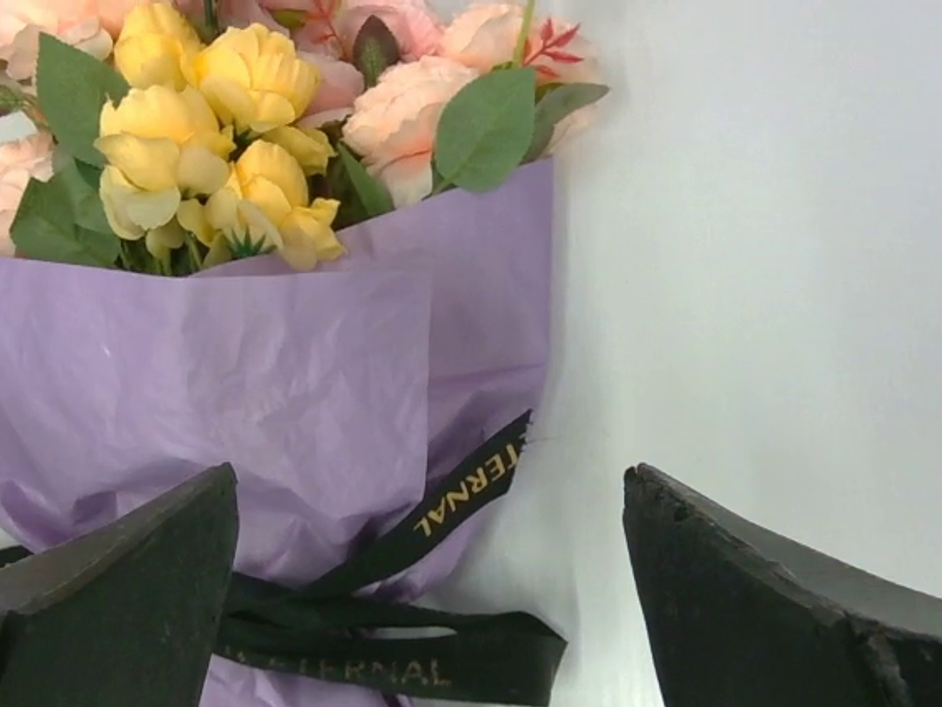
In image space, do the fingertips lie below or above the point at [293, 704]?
Above

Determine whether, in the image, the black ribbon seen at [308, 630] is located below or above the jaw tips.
Below

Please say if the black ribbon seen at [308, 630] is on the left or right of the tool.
Left

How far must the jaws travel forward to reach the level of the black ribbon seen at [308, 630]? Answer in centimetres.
Around 1.4 cm

